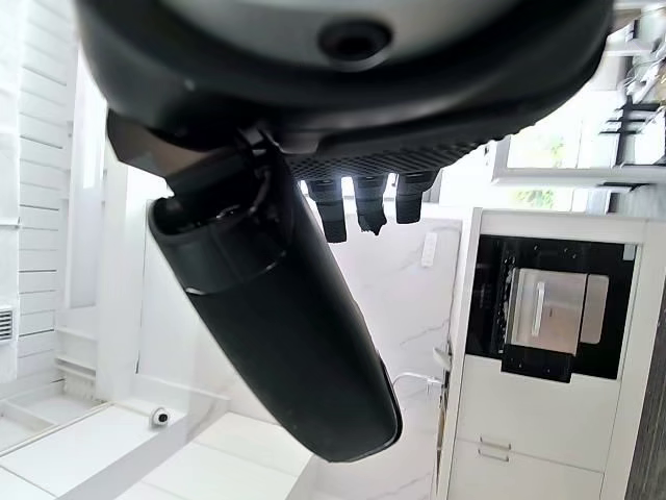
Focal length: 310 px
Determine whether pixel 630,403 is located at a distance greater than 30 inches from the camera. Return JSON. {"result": true}
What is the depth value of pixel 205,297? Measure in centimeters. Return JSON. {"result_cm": 6.2}
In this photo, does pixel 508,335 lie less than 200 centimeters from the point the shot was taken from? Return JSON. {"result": true}
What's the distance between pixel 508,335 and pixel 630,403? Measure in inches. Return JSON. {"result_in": 20.4}
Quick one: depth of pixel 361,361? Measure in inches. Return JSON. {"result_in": 3.0}
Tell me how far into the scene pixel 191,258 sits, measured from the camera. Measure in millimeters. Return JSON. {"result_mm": 58}
